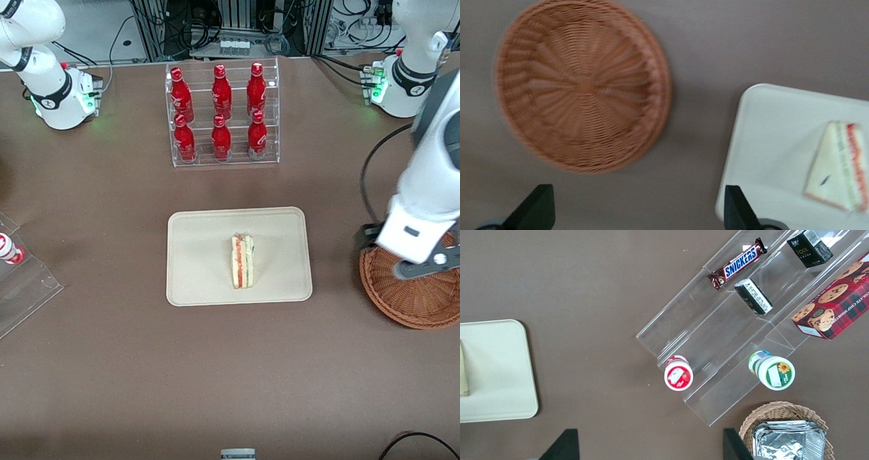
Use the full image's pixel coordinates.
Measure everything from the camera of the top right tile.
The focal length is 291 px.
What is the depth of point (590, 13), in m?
0.465
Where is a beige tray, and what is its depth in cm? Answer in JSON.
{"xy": [773, 137], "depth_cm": 49.9}
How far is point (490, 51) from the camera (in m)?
0.523
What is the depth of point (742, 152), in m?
0.509
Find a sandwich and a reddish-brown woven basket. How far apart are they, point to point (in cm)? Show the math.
Sandwich: pixel (841, 167), depth ≈ 47.0 cm
Reddish-brown woven basket: pixel (582, 81), depth ≈ 50.4 cm
Difference in the image plane ≈ 45.2 cm
Depth difference = 50.4 − 47.0 = 3.4 cm
Total distance = √(difference in the image plane² + depth difference²) = √(45.2² + 3.4²) = 45.3 cm
